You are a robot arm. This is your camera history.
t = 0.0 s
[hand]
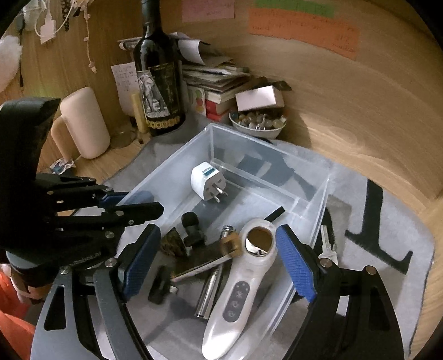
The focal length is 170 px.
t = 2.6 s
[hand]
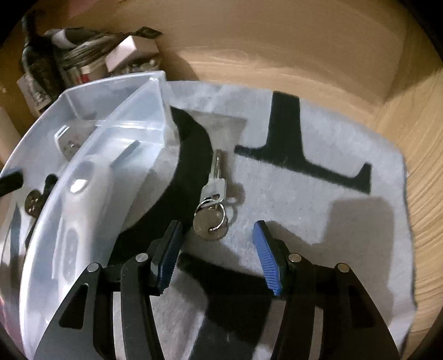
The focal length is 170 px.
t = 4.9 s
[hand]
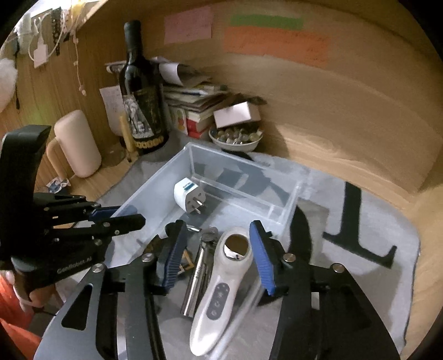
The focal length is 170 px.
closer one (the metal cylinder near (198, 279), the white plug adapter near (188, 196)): the metal cylinder
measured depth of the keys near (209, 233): 7.8 in
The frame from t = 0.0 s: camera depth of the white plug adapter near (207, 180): 7.9 in
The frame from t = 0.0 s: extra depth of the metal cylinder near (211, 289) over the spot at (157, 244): 1.6 in
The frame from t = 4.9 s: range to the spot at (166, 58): 13.9 in
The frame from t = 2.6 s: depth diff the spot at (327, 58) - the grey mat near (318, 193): 1.4 in
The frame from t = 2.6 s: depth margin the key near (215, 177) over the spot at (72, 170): 3.2 in
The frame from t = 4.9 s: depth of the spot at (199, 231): 8.7 in
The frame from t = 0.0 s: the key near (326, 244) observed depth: 7.0 in
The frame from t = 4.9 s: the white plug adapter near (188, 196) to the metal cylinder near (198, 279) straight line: 4.2 in
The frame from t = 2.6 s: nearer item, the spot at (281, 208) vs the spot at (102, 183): the spot at (102, 183)
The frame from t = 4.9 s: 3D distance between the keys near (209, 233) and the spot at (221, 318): 4.0 in
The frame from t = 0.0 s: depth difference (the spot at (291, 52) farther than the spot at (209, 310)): 4.3 in
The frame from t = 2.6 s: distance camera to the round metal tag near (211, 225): 4.8 in
